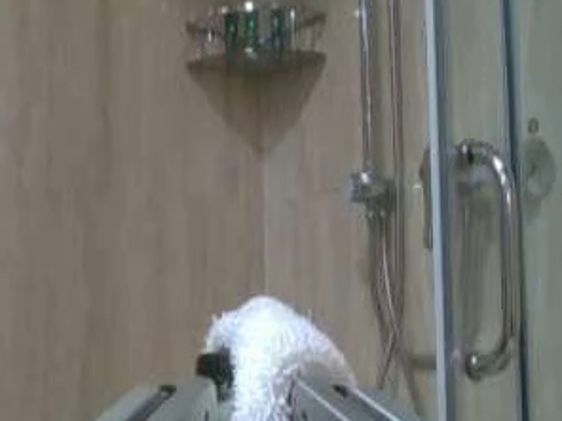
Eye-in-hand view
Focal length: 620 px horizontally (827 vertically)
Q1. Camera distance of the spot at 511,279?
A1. 0.557 m.

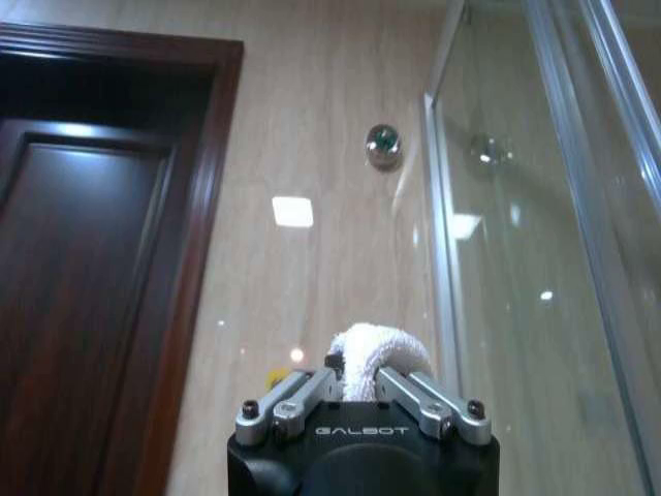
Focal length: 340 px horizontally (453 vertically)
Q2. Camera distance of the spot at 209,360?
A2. 0.671 m.

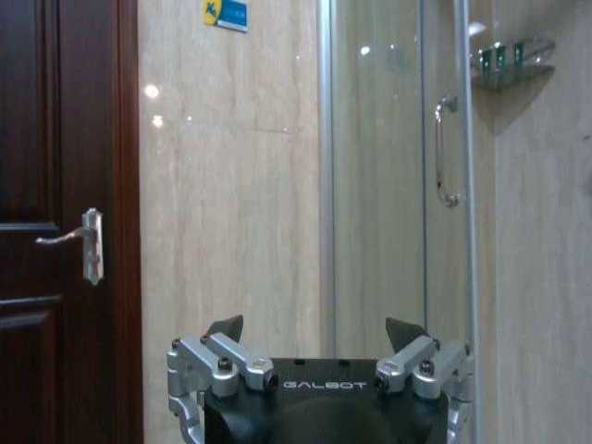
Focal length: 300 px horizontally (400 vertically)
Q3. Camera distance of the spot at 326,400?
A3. 0.119 m.

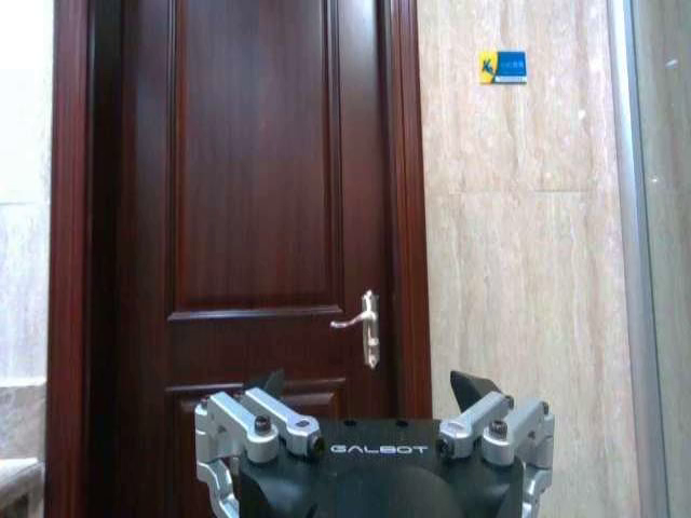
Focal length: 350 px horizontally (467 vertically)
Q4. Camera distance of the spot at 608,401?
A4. 0.827 m.

